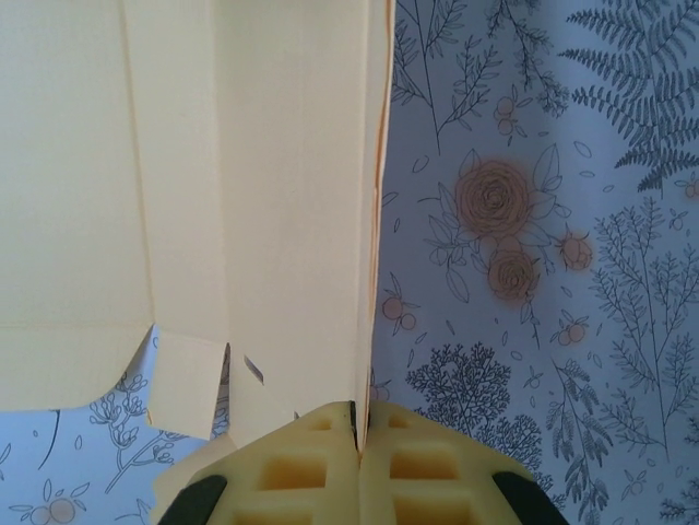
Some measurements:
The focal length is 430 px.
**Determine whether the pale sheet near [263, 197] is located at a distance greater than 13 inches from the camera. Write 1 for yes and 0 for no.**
0

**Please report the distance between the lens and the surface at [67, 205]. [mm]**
The camera is 176 millimetres from the surface at [67, 205].

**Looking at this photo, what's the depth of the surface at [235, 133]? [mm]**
The surface at [235, 133] sits about 157 millimetres away.

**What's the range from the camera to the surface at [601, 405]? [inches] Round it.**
About 10 inches from the camera.

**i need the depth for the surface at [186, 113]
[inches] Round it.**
7 inches or so.

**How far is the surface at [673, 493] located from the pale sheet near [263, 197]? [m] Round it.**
Best guess: 0.30 metres.

